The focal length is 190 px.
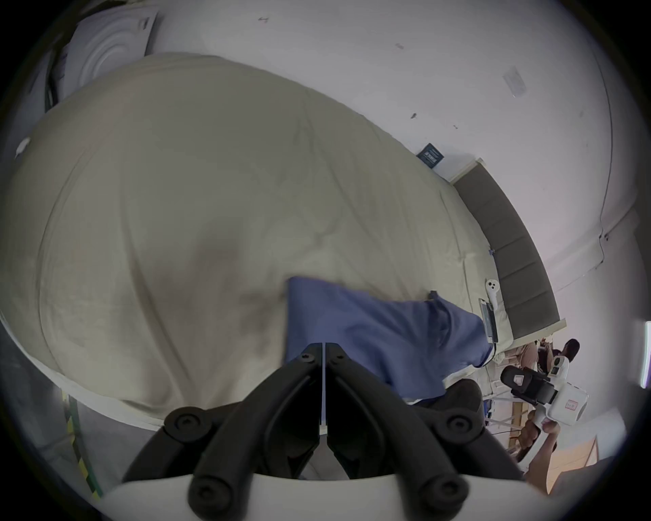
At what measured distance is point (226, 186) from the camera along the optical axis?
209 millimetres

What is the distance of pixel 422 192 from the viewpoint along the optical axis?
62.1 cm

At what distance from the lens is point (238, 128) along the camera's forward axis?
0.878 feet

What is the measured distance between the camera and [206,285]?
155mm

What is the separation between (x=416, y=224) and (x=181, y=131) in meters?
0.538

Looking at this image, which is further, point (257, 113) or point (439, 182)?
point (439, 182)

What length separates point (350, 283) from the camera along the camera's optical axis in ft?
0.813

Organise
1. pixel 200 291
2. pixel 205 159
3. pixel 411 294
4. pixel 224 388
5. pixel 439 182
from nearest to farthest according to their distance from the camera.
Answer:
pixel 224 388 → pixel 200 291 → pixel 205 159 → pixel 411 294 → pixel 439 182

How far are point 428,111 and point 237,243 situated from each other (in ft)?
4.269

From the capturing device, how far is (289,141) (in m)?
0.322

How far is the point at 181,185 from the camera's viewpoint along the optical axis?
17.5 cm

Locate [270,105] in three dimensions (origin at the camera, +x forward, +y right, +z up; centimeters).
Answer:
(36.2, -13.7, 38.3)

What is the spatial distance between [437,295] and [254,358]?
1.109 ft

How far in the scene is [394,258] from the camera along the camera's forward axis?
32.9cm

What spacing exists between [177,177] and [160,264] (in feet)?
0.383

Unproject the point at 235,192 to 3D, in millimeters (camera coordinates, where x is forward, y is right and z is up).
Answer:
(213, -112, 85)

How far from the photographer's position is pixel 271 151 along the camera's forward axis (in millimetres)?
281

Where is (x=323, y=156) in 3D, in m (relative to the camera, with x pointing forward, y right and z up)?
(0.358, -0.004, 0.216)

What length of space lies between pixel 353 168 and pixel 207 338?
41.3 centimetres

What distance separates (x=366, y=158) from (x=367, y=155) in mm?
28

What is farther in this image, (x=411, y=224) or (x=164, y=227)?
(x=411, y=224)

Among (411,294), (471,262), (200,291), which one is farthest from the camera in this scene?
(471,262)
